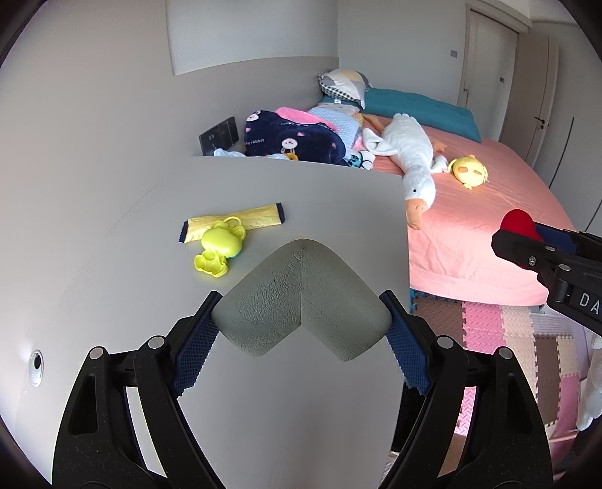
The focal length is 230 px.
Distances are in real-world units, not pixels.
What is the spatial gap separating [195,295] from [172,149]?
384mm

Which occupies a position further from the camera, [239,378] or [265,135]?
[265,135]

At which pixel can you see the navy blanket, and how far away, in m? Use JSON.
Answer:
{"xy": [294, 138], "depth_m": 0.604}

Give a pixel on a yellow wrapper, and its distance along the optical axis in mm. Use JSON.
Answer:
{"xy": [262, 217], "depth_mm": 316}

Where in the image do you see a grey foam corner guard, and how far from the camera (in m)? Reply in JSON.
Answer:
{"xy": [301, 296], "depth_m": 0.090}

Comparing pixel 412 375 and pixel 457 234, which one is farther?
pixel 457 234

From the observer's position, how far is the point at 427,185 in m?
0.745

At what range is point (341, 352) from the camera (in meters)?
0.092

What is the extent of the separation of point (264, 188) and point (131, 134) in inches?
11.65

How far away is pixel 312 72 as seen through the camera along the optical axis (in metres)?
1.300

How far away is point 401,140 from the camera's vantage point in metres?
0.948

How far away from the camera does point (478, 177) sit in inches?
34.25

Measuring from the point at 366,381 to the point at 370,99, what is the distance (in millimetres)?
1946

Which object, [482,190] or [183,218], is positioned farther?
[482,190]

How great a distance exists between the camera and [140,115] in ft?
1.068

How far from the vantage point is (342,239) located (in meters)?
0.298

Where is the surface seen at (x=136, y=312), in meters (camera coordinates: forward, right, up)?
(0.219, -0.203, -0.088)

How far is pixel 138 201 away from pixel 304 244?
0.458 m

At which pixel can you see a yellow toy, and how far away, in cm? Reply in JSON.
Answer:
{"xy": [218, 249], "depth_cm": 25.8}

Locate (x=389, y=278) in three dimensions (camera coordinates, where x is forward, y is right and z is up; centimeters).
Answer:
(25.3, 10.0, -4.5)

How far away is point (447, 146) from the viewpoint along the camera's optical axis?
4.051 feet
